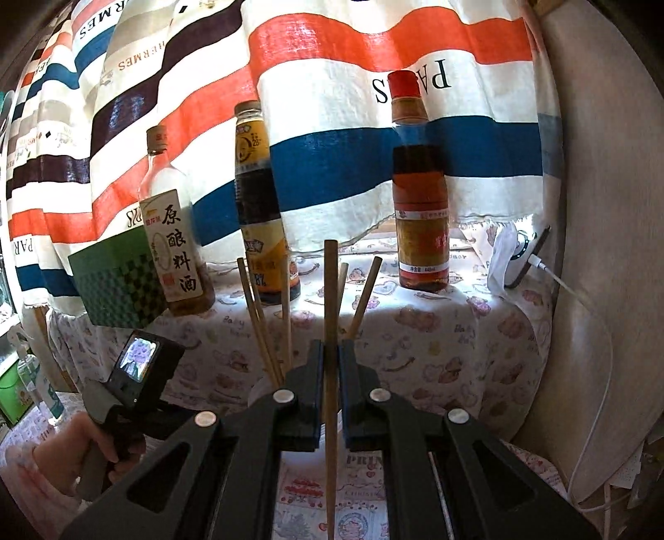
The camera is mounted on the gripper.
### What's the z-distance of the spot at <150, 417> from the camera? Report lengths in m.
0.162

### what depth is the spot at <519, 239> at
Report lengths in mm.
236

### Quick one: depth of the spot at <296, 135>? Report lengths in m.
0.192

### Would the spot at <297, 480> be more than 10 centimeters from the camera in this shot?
Yes

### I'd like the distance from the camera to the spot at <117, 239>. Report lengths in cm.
23.4

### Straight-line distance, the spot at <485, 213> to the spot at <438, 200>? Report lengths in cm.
5.4

